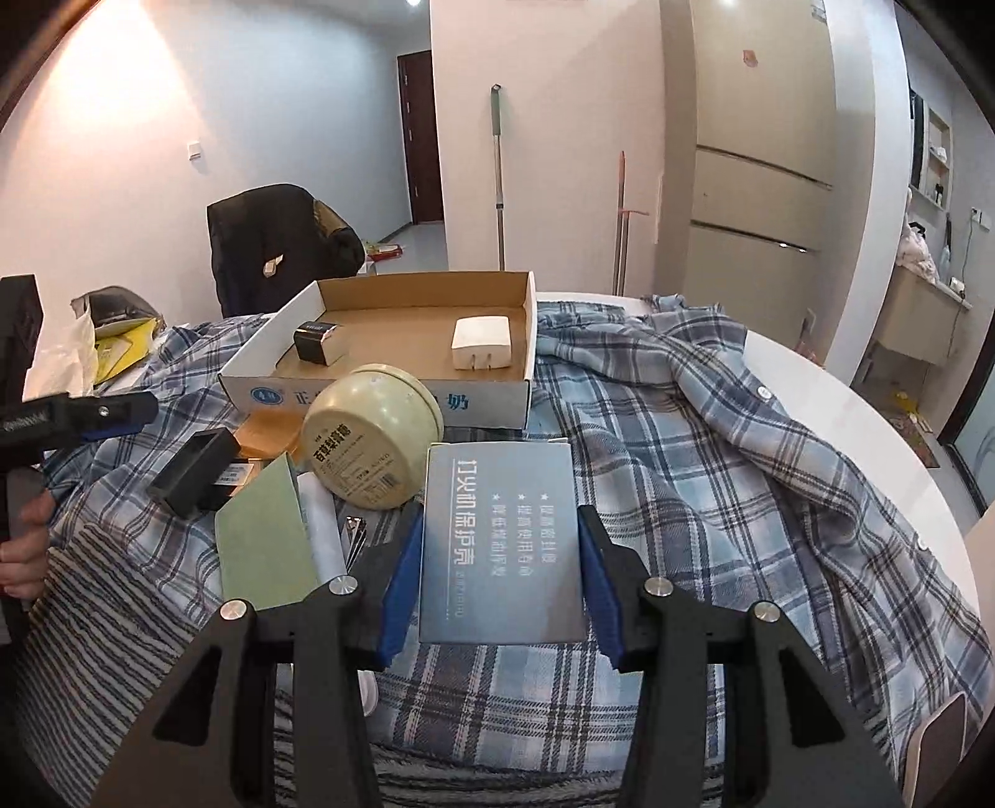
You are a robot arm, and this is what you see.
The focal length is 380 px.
[INFO] d(the white charger seen at column 479, row 342, the black box seen at column 193, row 476): 23 centimetres
[INFO] the cardboard tray seen at column 404, row 332 → the black charger seen at column 314, row 342 length: 9 centimetres
[INFO] the white charger seen at column 479, row 342 physical width: 5 centimetres
[INFO] camera range to the flat grey-blue box seen at column 501, row 541: 11 centimetres
[INFO] deeper of the plaid shirt seen at column 716, row 448 and the green card seen at column 265, row 547: The plaid shirt
[INFO] greater camera distance (the black charger seen at column 314, row 342, the black box seen at column 193, row 476): The black charger
[INFO] measured depth of the white charger seen at column 479, row 342: 29 centimetres
